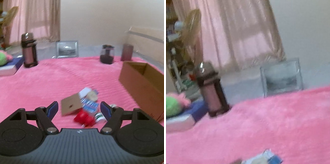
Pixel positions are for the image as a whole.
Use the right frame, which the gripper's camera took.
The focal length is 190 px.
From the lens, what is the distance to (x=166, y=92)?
7.073ft

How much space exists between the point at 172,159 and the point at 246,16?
2.009 meters

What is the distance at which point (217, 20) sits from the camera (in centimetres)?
244.5

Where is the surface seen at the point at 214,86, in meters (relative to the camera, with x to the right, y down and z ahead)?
(-0.169, 0.019, 0.968)

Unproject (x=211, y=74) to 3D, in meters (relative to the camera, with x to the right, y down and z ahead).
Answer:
(-0.185, -0.044, 0.956)

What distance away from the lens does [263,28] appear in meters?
2.301

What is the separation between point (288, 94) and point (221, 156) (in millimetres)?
472

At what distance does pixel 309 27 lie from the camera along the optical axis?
4.631ft

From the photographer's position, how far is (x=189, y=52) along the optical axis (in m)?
2.649

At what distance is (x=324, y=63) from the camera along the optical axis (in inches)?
55.41

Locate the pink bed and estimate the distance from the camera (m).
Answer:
[283, 120], 0.664 m

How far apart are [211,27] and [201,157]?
2160mm

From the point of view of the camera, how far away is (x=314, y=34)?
141.4 cm

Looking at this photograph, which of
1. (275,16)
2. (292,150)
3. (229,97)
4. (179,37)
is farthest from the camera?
(179,37)

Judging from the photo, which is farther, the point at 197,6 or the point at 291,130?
the point at 197,6

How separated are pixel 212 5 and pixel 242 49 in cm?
75.8

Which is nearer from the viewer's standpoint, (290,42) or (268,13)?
(290,42)

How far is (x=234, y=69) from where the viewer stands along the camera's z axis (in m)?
2.548
